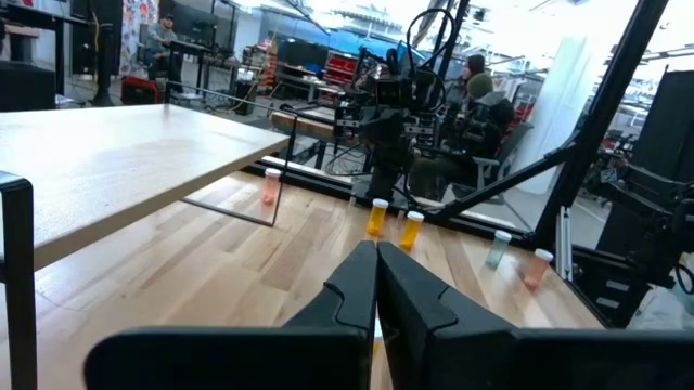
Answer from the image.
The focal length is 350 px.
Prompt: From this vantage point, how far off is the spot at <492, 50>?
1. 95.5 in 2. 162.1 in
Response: 2

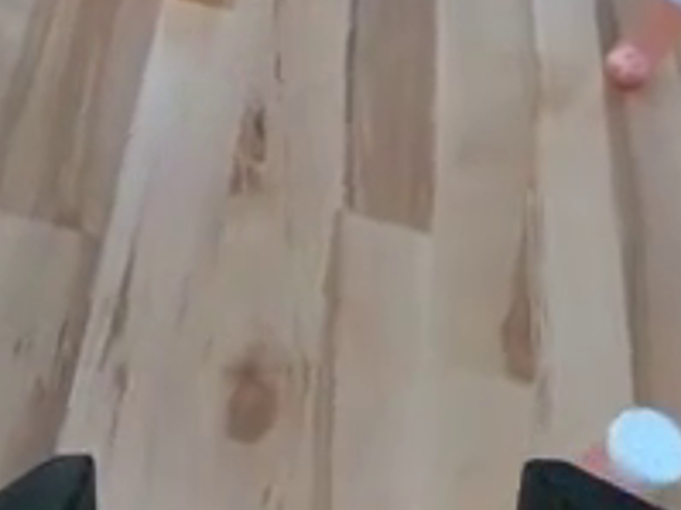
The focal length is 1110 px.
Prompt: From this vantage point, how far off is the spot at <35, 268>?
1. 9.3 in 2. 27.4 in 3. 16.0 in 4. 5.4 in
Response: 3

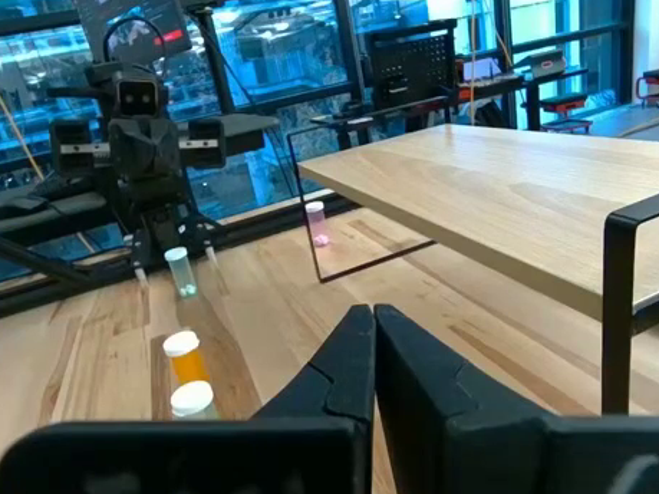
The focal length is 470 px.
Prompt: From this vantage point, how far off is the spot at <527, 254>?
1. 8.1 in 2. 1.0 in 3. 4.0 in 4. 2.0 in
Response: 1

